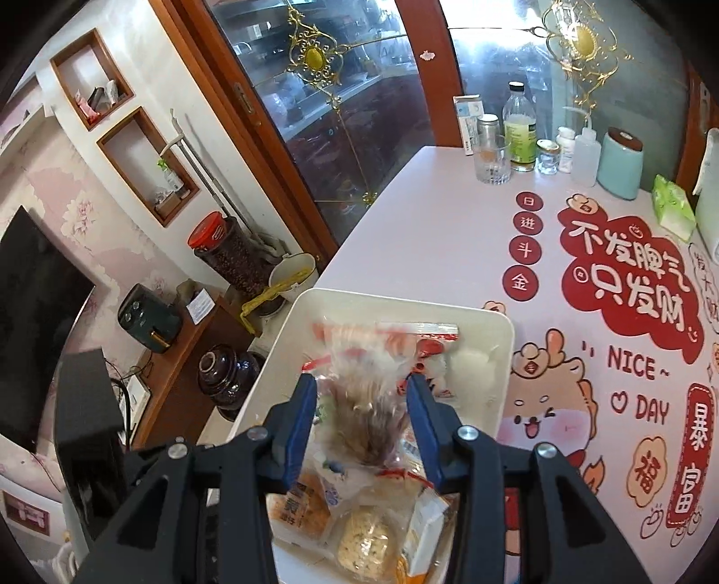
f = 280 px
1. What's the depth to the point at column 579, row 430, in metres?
Roughly 0.214 m.
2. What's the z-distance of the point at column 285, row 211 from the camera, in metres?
Roughly 1.178 m.
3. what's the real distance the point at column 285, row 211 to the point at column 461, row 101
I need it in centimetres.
Roughly 92.3 cm.
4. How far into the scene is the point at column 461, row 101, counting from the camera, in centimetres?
Roughly 45.7 cm.
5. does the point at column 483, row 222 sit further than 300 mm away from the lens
Yes.
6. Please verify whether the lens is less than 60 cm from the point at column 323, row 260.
No.
